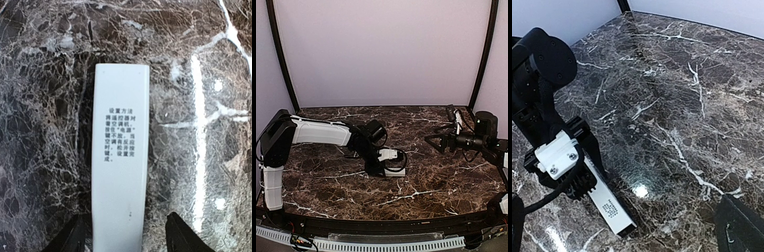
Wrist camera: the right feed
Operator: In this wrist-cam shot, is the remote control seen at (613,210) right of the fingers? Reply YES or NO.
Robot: NO
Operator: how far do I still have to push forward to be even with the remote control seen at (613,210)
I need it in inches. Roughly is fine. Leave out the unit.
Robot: 5
